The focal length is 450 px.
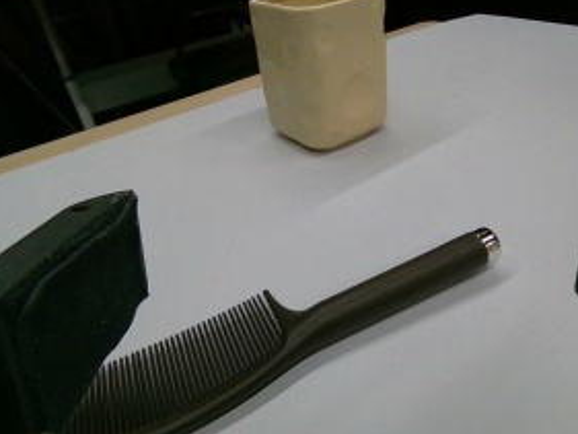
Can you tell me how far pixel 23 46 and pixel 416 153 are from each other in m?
1.583

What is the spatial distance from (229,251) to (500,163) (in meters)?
0.199

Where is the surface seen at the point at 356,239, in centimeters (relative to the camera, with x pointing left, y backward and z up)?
(-4.0, -25.6, -1.3)

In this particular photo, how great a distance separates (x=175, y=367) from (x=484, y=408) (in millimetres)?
128

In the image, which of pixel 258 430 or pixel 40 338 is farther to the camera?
pixel 258 430

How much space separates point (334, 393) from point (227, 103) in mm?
356

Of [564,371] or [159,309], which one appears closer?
[564,371]

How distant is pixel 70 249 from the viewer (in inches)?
2.94

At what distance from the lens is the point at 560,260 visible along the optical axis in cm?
22.0

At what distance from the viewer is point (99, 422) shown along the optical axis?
7.21 inches

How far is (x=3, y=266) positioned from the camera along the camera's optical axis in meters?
0.068

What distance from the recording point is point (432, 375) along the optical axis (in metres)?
0.179

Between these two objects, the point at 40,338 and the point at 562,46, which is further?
the point at 562,46

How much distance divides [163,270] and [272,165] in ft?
0.407

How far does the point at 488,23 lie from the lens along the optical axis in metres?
0.618

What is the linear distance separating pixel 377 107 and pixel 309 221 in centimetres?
13.0

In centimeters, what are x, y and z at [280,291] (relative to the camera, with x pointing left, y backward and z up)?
(0.4, -23.1, -3.8)

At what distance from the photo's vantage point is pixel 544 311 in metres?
0.196

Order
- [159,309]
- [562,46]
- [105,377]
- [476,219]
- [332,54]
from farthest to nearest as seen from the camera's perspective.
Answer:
[562,46] > [332,54] > [476,219] > [159,309] > [105,377]

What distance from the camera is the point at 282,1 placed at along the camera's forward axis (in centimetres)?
35.1

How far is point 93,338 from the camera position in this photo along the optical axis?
0.079 meters

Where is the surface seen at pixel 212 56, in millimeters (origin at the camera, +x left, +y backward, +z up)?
(236, -1412, 506)

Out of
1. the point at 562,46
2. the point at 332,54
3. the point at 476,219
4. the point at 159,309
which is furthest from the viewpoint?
the point at 562,46
